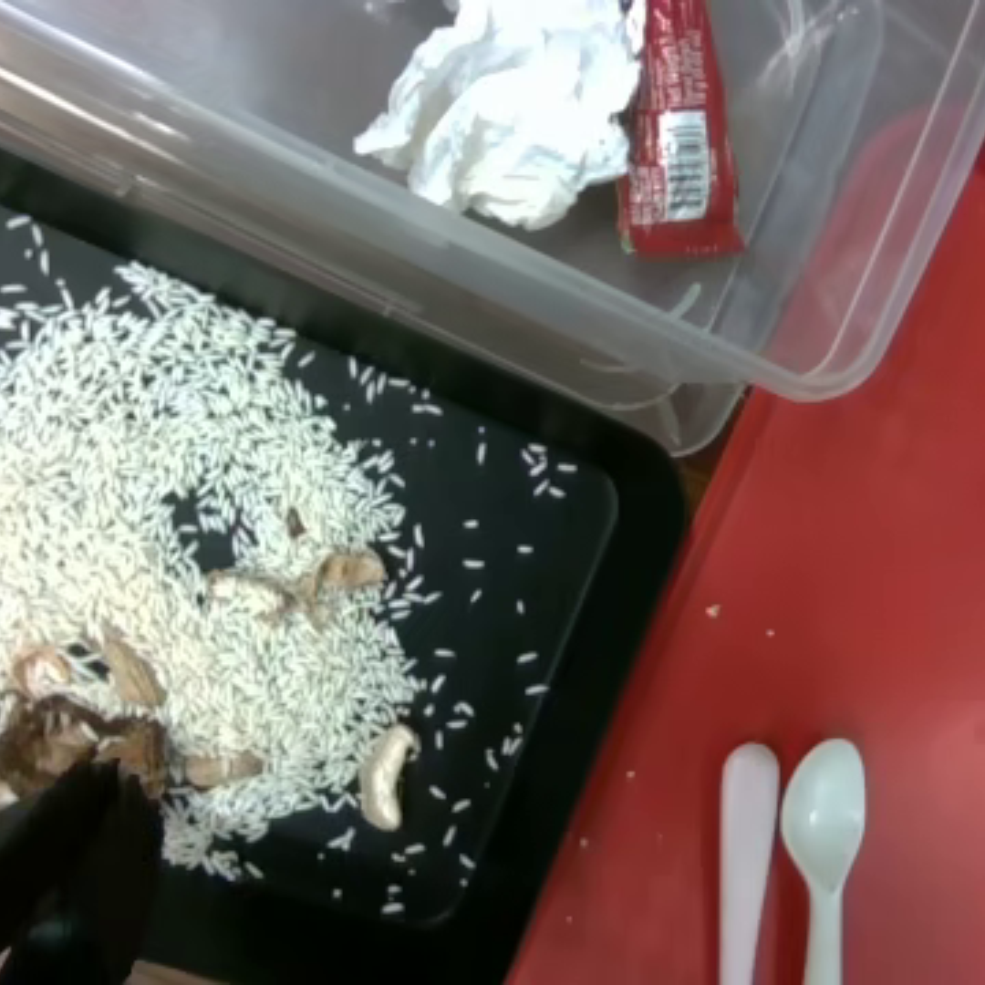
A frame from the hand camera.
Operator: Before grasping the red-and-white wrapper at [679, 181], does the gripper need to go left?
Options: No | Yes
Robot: No
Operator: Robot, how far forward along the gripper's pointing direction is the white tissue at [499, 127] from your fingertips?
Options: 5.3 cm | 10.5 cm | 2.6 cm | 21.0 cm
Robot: 21.0 cm
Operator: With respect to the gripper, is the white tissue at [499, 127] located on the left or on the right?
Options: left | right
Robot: left
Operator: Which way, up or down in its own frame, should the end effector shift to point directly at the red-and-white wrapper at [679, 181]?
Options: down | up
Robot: up
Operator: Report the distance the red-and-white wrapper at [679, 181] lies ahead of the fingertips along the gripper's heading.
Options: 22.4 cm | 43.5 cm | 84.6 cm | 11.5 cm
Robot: 22.4 cm
